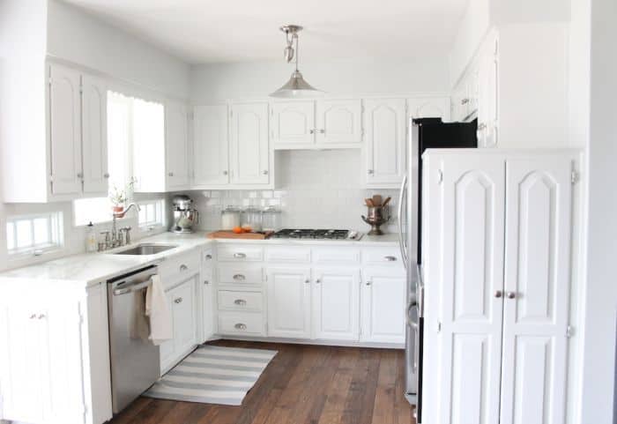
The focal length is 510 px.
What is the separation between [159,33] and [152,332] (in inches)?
85.6

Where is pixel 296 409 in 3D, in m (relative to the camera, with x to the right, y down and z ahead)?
(-0.08, 1.26, 3.26)

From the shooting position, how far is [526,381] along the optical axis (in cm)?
243

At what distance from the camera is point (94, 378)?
9.37 feet

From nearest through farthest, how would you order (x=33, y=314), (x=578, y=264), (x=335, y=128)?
(x=578, y=264)
(x=33, y=314)
(x=335, y=128)

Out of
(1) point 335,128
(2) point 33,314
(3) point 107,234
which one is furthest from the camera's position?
(1) point 335,128

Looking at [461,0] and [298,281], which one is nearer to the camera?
[461,0]

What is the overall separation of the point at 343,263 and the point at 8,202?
2487 millimetres

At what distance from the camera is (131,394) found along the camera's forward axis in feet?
10.5

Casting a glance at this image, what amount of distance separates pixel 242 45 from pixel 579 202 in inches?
113

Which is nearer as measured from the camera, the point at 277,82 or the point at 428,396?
the point at 428,396

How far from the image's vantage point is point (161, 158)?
4.41 m

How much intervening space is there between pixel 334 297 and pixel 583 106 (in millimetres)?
2548

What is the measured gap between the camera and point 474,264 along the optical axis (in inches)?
95.2

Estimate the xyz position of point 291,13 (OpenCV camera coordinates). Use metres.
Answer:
(-0.11, -1.30, 3.37)

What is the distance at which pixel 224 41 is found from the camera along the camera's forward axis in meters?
4.07

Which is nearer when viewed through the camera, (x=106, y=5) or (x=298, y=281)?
(x=106, y=5)

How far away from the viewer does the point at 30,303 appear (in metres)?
2.83

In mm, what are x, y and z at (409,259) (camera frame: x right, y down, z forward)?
(618, 291, 3139)

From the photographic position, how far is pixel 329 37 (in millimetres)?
3926

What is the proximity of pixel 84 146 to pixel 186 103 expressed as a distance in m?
1.66

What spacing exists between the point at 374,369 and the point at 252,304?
4.00 feet

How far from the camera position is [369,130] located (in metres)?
4.60
